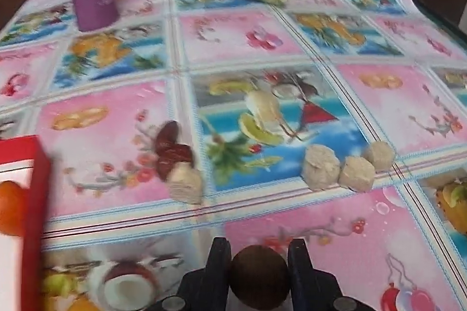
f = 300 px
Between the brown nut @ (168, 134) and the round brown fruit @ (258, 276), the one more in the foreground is the round brown fruit.
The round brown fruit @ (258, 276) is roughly 1.0 inches across.
